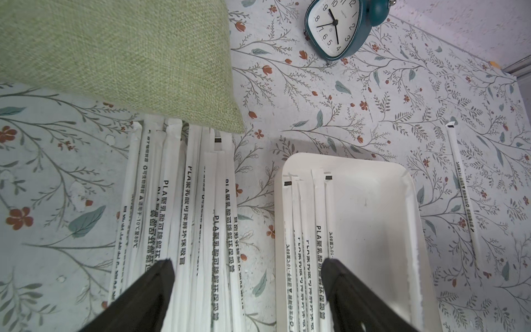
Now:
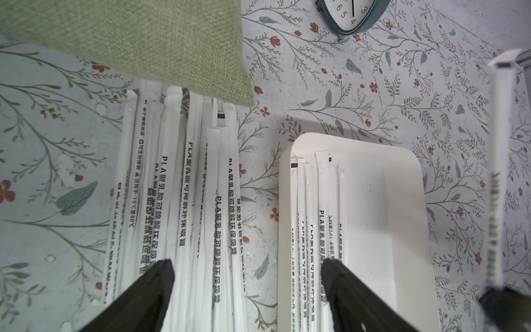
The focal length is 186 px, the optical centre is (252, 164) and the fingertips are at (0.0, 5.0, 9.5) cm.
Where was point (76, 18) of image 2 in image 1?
[91, 72]
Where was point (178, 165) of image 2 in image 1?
[178, 187]
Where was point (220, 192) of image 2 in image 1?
[218, 212]
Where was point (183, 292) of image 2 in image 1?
[183, 310]
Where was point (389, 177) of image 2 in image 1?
[384, 191]
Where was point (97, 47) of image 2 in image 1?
[107, 92]
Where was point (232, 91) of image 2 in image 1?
[223, 122]
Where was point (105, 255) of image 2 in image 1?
[110, 275]
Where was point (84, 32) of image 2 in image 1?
[97, 82]
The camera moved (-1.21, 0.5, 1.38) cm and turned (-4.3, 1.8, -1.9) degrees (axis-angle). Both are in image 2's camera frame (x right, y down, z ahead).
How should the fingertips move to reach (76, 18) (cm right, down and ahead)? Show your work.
Same point in image 1: (91, 72)
Lens distortion: small
Corrected for the turn = (91, 72) rotated by (4.3, -1.8, 1.9) degrees = (77, 45)
Disparity in y = 45 − 18 = 27 px
Pixels from centre = 45 − 164 = -119 px
Depth = (focal length × move down − pixels from centre × move ahead) / disparity = (186 × 0.5 − (-119) × 1.38) / 27 = (93 − (-164.22)) / 27 = 257.22 / 27 = 9.5 cm
Right of the camera ≈ -9.0 cm
Down from the camera ≈ -7.0 cm
From the fingertips = (right, down, depth) − fingertips = (-9.0, -7.0, 9.5) − (0.0, 5.0, 9.5) = (-9.0, -12.0, 0.0) cm
Is that point where the fingertips would close? no
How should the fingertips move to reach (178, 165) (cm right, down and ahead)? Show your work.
Same point in image 1: (178, 187)
Lens distortion: small
Corrected for the turn = (178, 187) rotated by (4.3, -1.8, 1.9) degrees = (171, 171)
Disparity in x = 171 − 178 = -7 px, too small to triangulate
Estimated depth ≈ 17.8 cm
Right of the camera = (x − centre x) × depth / focal length = (178 − 252) × 17.8 / 186 = -7.1 cm
Down from the camera = (y − centre y) × depth / focal length = (165 − 164) × 17.8 / 186 = 0.1 cm
From the fingertips = (right, down, depth) − fingertips = (-7.1, 0.1, 17.8) − (0.0, 5.0, 9.5) = (-7.1, -4.9, 8.3) cm
Is that point where the fingertips would close? no
